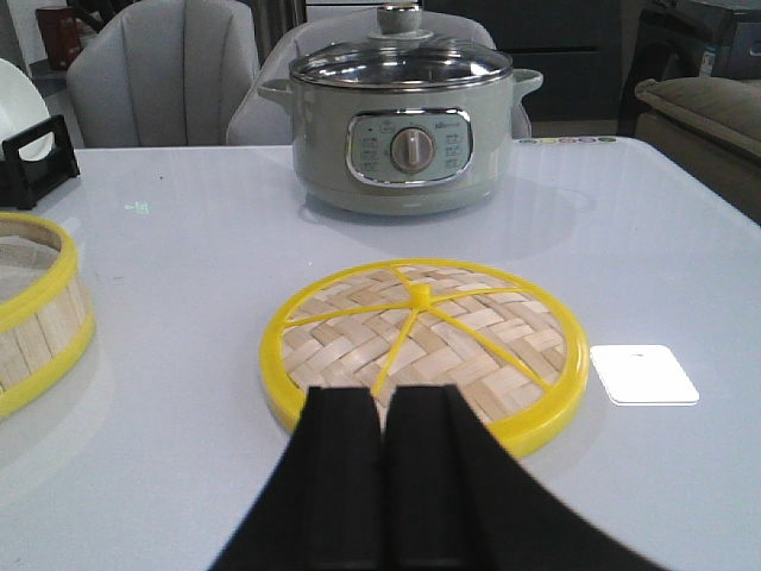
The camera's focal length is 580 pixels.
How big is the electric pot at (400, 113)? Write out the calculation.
Physical size ~ 25.7 cm
Edges: (293, 60), (499, 174)
Size in pixels = sqrt((499 - 293)**2 + (174 - 60)**2) = 235 px
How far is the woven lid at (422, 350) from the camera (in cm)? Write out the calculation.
Physical size ~ 21.1 cm
Edges: (266, 331), (586, 370)
Size in pixels = sqrt((586 - 266)**2 + (370 - 331)**2) = 322 px
Distance = focal length * physical size / size in pixels = 580 * 21.1 / 322 = 38.0 cm
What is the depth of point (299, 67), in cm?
62.8
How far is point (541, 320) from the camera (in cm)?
40.1
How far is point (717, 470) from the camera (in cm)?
32.0
